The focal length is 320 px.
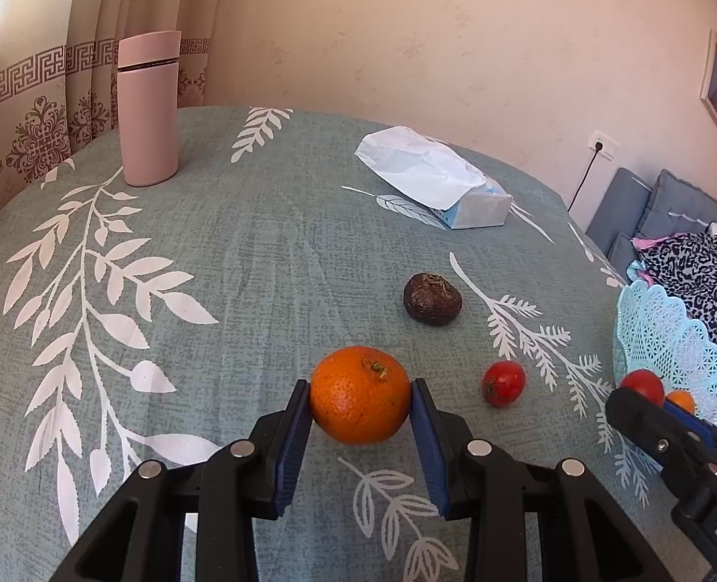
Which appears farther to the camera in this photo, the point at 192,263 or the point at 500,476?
the point at 192,263

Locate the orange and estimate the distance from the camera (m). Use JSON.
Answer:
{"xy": [359, 394], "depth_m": 0.102}

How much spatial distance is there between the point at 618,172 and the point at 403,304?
156.5cm

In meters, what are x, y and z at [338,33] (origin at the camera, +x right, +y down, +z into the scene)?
(-0.060, -0.786, 0.736)

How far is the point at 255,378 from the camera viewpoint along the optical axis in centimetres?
15.1

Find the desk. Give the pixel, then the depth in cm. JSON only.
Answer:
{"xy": [259, 274], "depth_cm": 20.5}

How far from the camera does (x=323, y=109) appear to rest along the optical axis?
0.902 metres

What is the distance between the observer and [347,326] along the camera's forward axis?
0.623ft

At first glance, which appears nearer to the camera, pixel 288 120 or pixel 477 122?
pixel 288 120

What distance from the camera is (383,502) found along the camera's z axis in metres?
0.119

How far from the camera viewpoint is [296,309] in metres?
0.191

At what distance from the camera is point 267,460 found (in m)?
0.074

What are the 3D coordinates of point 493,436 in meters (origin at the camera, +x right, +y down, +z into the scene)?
(0.076, 0.080, 0.153)

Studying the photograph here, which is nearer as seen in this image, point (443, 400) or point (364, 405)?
point (364, 405)

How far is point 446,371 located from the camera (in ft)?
0.594

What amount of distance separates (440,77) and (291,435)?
110.1 centimetres

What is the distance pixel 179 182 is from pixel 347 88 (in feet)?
2.645

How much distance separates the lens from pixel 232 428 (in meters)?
0.129
